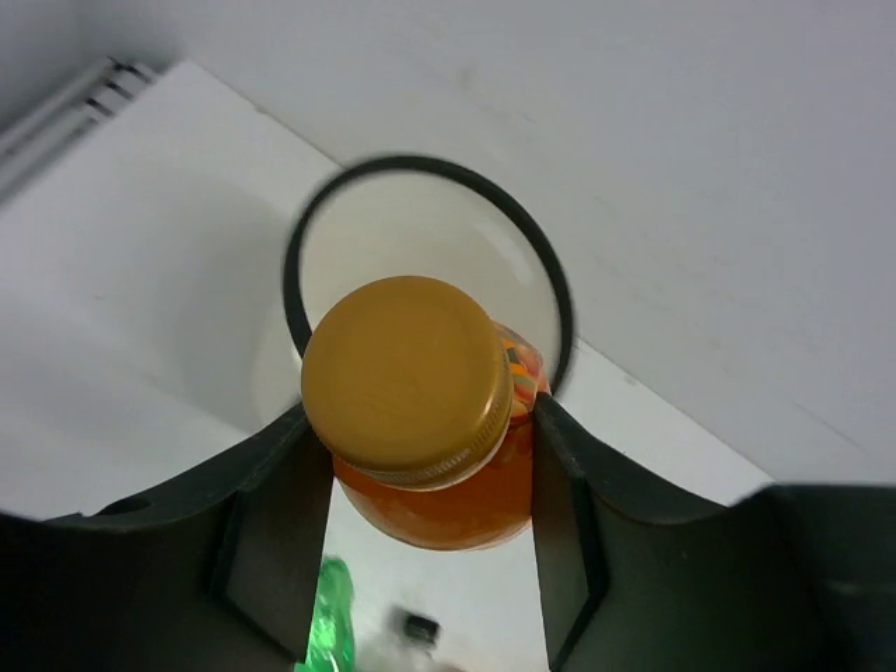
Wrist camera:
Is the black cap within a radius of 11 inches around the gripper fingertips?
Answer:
no
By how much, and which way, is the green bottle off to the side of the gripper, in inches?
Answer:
3.5 inches to the left
